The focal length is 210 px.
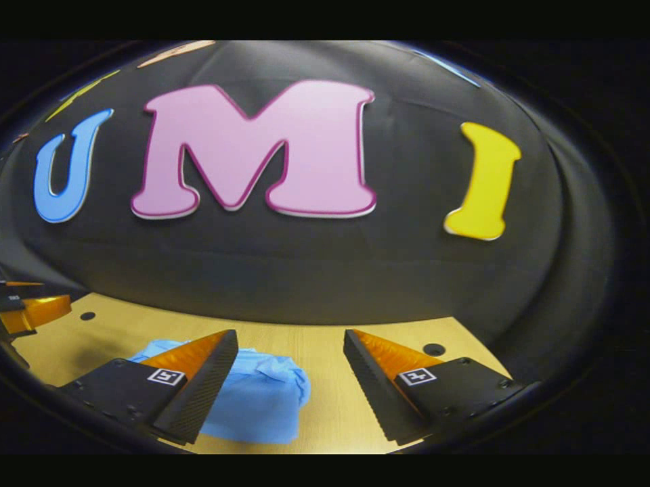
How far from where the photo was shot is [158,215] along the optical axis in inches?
9.78

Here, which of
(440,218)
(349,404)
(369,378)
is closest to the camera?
(369,378)

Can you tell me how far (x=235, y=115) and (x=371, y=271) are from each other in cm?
35.7

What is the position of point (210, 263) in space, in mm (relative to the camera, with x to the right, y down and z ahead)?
(-191, 36, 307)

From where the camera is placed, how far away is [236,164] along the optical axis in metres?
0.238

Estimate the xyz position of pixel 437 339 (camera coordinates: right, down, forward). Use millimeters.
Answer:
(308, 264, 402)

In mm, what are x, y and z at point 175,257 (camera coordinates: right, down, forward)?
(-261, 23, 291)

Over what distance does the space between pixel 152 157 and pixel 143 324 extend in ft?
1.447

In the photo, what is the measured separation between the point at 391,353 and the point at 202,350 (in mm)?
116

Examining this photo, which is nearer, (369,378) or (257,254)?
(369,378)

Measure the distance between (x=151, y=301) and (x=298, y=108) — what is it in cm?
55.2

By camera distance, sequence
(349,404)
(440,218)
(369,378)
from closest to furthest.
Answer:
(369,378)
(349,404)
(440,218)

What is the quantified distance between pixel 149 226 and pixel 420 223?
0.466m

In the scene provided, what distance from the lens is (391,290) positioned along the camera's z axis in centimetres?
38.3

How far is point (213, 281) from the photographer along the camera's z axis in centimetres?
32.7

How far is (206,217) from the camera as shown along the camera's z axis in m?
0.267

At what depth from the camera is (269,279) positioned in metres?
0.336

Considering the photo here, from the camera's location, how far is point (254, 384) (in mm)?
239

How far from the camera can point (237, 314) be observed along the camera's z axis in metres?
0.379

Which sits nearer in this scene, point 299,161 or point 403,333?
point 299,161

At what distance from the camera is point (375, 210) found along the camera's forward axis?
297 millimetres

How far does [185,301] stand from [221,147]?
0.358m
